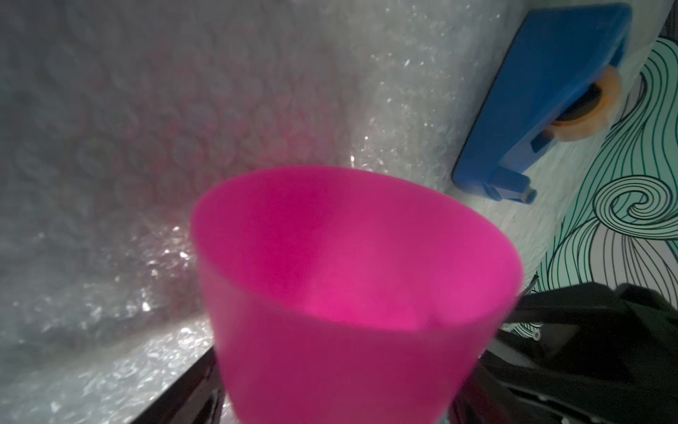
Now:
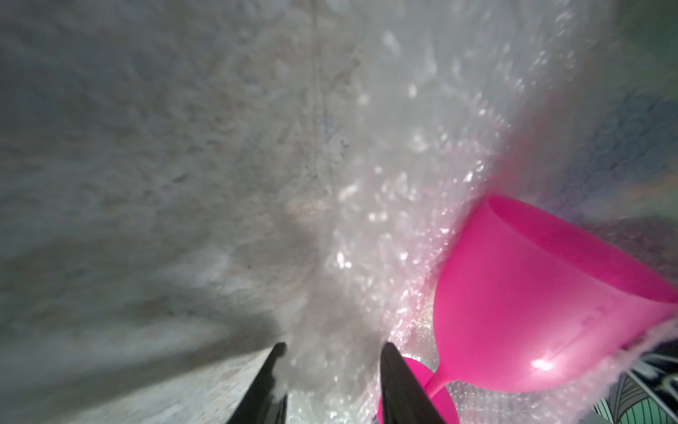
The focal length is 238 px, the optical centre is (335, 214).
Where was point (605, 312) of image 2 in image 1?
moved
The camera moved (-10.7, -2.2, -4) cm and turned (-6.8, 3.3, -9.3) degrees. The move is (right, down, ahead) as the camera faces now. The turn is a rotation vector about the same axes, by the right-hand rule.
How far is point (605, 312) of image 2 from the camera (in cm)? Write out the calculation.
Match in image 1: it moved, so can't triangulate
Depth ≈ 8.4 cm
